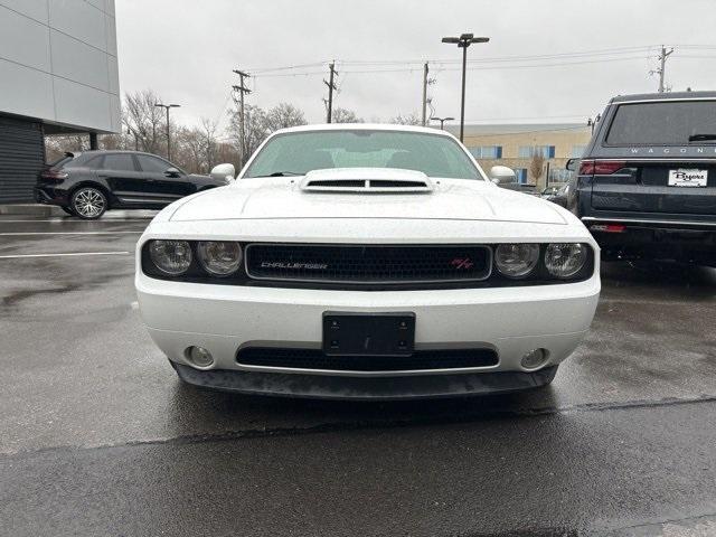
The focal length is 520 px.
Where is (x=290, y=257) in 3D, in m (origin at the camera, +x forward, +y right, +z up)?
(2.03, -0.26, 0.04)

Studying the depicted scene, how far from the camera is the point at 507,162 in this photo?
196 ft

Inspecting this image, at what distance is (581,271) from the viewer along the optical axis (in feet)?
7.08

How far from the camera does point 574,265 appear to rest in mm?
2158

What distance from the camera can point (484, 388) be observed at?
2.09 m

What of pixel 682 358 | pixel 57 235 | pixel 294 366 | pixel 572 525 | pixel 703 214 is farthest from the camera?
pixel 57 235

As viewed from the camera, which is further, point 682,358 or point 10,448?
point 682,358

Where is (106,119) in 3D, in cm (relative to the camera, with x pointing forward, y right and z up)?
(1953, -939, 558)

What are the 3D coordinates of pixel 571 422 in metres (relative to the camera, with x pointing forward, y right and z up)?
(2.38, 0.97, -0.70)

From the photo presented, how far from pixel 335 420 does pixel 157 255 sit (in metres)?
1.05

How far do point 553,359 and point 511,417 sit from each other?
39 centimetres

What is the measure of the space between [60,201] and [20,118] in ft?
24.0

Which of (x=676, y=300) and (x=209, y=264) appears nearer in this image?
(x=209, y=264)

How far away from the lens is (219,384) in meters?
2.12

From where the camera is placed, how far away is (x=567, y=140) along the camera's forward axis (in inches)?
2534

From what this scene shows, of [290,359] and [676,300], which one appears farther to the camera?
[676,300]

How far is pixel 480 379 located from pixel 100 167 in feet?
37.8

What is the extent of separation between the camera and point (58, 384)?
9.02ft

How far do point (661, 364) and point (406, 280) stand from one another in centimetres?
204

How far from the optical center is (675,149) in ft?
14.5

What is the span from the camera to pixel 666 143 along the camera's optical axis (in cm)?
454

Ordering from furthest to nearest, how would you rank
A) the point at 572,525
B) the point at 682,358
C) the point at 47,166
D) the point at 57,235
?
the point at 47,166
the point at 57,235
the point at 682,358
the point at 572,525

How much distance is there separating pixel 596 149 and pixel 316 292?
3800mm
